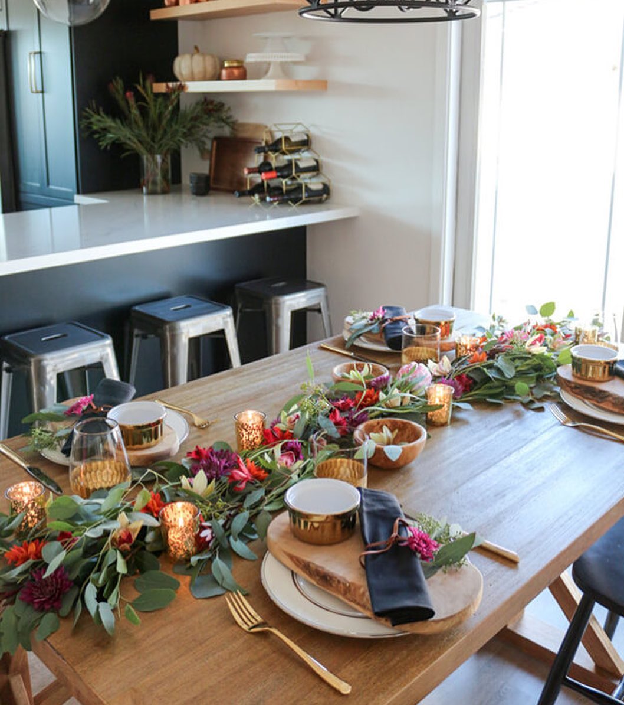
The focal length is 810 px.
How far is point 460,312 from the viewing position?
256 centimetres

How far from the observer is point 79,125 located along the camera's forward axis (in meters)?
4.27

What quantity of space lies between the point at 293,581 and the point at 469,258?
2693mm

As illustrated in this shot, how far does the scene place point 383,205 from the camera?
149 inches

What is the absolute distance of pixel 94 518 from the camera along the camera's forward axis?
121 centimetres

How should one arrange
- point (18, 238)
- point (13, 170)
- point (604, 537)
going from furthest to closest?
point (13, 170) → point (18, 238) → point (604, 537)

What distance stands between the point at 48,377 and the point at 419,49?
6.71ft

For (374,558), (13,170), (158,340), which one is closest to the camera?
(374,558)

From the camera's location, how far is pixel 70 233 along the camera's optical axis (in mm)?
3234

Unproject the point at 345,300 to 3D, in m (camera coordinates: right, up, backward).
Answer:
(0.17, 0.26, -4.08)

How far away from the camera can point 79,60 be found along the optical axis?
4180mm

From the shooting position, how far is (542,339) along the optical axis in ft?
6.73

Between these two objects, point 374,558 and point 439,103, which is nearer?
point 374,558

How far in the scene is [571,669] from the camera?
208 cm

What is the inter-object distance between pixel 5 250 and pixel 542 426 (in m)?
2.03

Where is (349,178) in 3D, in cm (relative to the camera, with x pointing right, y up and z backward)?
(18, 83, -389)

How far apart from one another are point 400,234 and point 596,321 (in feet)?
6.01

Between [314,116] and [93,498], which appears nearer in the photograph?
[93,498]

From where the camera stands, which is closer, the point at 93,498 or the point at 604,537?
the point at 93,498

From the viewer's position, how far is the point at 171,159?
15.0ft

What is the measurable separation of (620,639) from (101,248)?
2.15 metres

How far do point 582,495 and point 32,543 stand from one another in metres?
0.91

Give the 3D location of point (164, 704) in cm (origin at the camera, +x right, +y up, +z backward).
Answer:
(-17, -41, -94)
